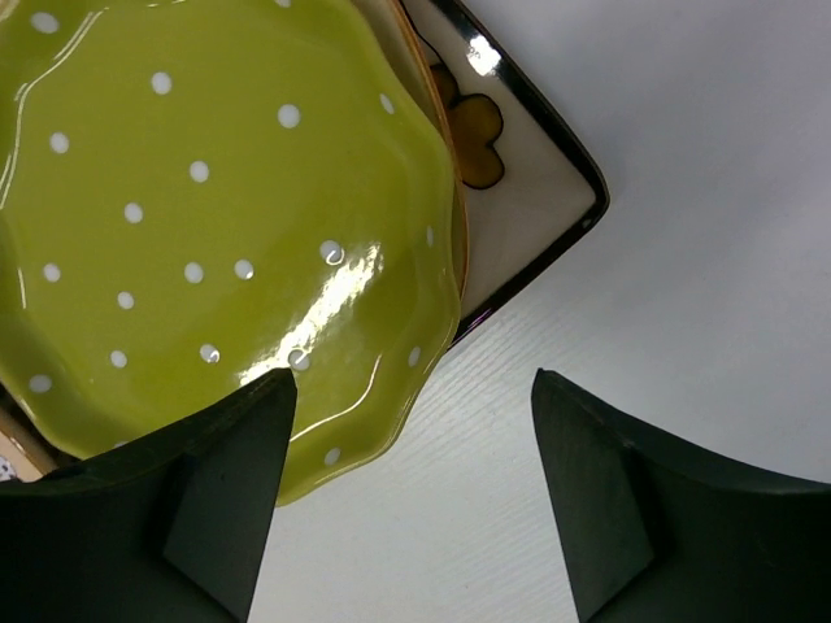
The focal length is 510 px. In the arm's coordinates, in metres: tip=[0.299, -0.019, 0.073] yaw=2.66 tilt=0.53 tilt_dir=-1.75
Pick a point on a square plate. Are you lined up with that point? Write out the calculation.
Square plate: pixel (520, 182)
Where the gripper would land: (421, 355)
Gap right in the picture ≈ 0.029 m
Gap up in the picture ≈ 0.050 m
Picture right, in the arm's axes = (cos(yaw), sin(yaw)) = (cos(2.66), sin(2.66)) = (-0.886, 0.463)
Picture up, in the arm's axes = (-sin(yaw), cos(yaw)) = (-0.463, -0.886)
Move = gap right × picture right + gap up × picture up = 0.029 × (-0.886, 0.463) + 0.050 × (-0.463, -0.886) = (-0.049, -0.031) m
Goal = tip + move = (0.299, -0.019) + (-0.049, -0.031) = (0.250, -0.050) m
Length of the move = √((-0.049)² + (-0.031)²) = 0.058 m
Lined up (within 0.02 m)? 0.058 ≥ 0.02, so no
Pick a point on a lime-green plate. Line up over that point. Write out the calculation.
Lime-green plate: pixel (209, 221)
Where the gripper would land: (421, 355)
Gap right in the picture ≈ -0.077 m
Gap up in the picture ≈ 0.040 m
Picture right, in the arm's axes = (cos(yaw), sin(yaw)) = (cos(2.66), sin(2.66)) = (-0.886, 0.463)
Picture up, in the arm's axes = (-sin(yaw), cos(yaw)) = (-0.463, -0.886)
Move = gap right × picture right + gap up × picture up = -0.077 × (-0.886, 0.463) + 0.040 × (-0.463, -0.886) = (0.050, -0.071) m
Goal = tip + move = (0.299, -0.019) + (0.050, -0.071) = (0.349, -0.090) m
Length of the move = √(0.050² + (-0.071)²) = 0.087 m
Lined up before the move (within 0.02 m)? 0.087 ≥ 0.02, so no
